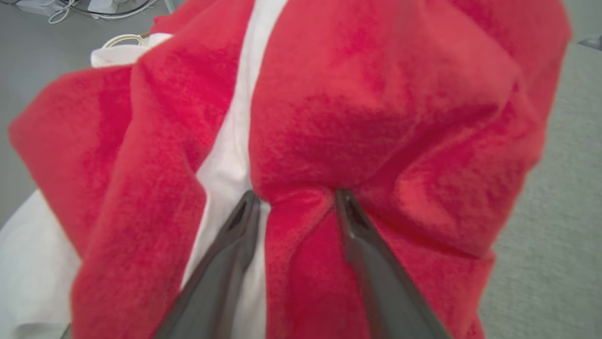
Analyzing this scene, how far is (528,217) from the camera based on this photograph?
11.8cm

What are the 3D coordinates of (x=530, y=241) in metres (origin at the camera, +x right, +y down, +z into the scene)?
(0.116, 0.036, 0.112)

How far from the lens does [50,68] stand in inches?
29.49

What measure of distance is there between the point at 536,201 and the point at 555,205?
0.011 meters

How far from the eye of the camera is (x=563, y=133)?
0.480ft

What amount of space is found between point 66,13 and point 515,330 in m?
1.448

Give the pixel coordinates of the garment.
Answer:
[357, 115]

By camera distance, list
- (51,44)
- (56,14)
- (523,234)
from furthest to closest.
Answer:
(56,14) > (51,44) > (523,234)

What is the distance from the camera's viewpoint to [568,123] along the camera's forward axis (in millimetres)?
151

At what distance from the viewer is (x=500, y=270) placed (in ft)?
0.349

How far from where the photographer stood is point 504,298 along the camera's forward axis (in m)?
0.101

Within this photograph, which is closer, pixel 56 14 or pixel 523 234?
pixel 523 234

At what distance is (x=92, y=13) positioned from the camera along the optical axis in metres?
0.886

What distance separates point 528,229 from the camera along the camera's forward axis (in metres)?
0.115

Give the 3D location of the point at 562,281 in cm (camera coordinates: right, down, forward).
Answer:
(12.5, 5.4, 10.2)

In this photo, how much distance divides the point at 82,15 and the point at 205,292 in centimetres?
130.9

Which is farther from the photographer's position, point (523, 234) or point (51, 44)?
point (51, 44)

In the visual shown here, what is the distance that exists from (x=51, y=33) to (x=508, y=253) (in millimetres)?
1357
